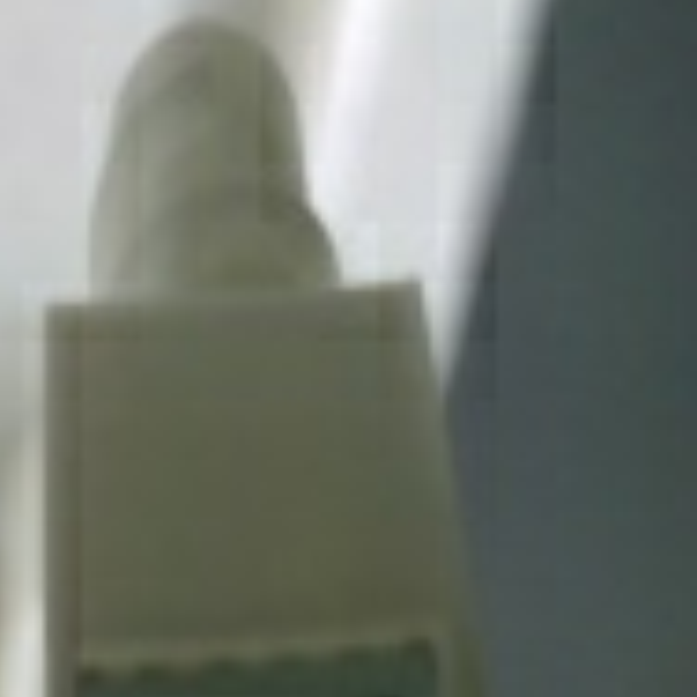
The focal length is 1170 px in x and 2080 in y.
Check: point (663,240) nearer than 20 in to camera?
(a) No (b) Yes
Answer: b
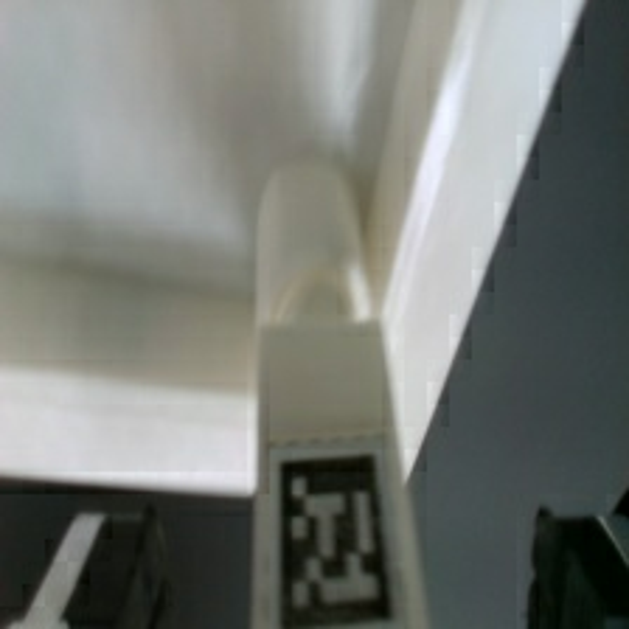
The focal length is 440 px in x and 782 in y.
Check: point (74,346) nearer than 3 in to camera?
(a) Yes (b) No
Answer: b
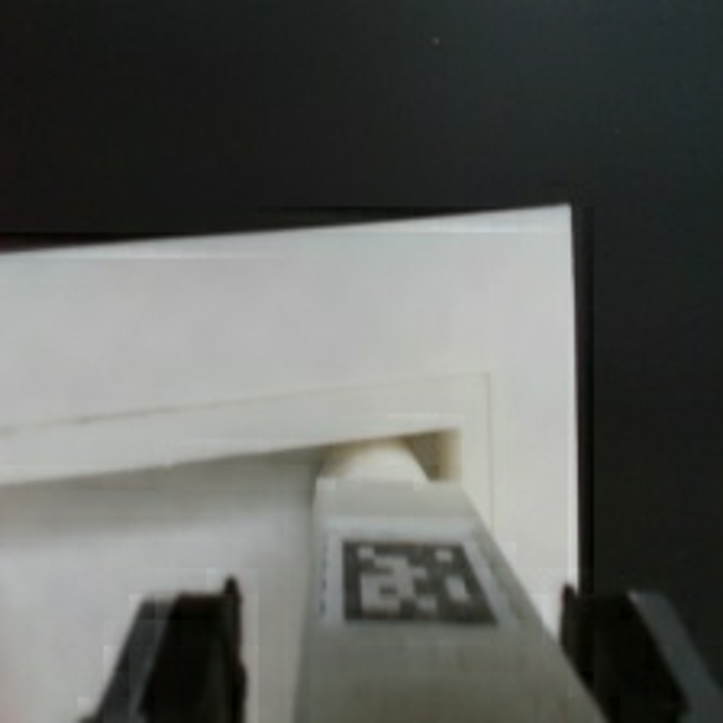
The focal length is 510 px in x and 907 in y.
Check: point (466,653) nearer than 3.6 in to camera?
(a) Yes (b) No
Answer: a
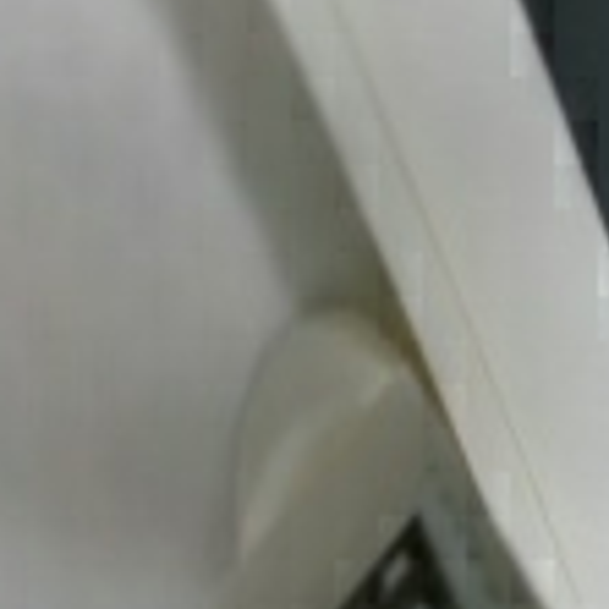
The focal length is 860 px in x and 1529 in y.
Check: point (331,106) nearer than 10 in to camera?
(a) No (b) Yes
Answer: b
